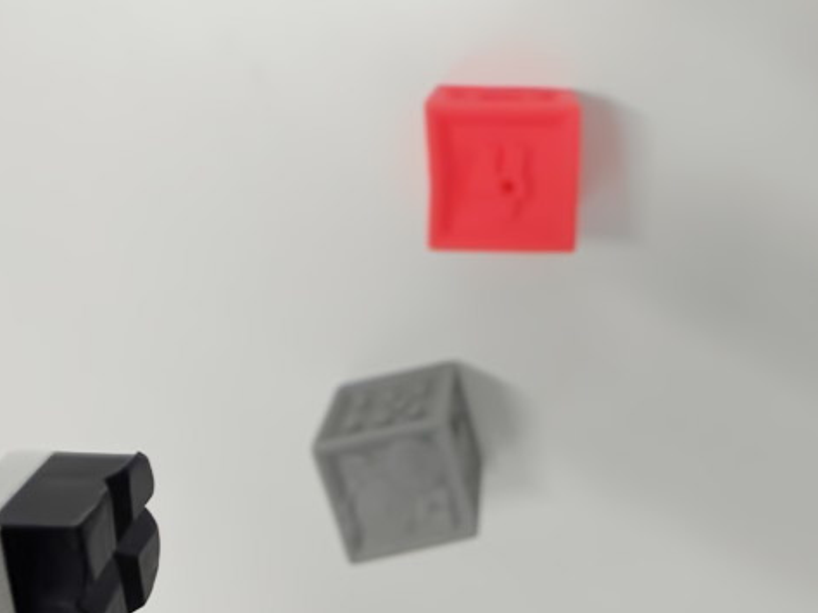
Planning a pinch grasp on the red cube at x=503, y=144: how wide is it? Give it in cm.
About 5.2 centimeters.
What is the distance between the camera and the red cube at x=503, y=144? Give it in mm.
Roughly 305 millimeters.
